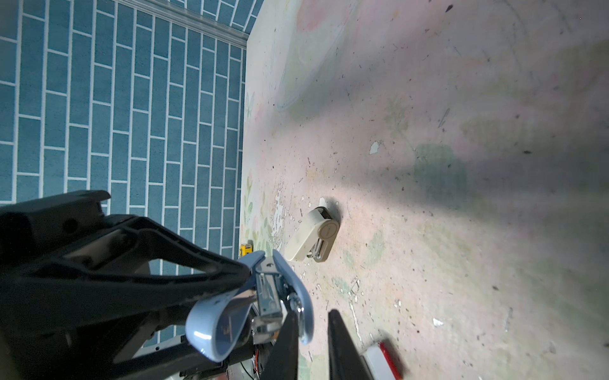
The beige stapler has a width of four centimetres.
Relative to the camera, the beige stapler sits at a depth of twenty-four centimetres.
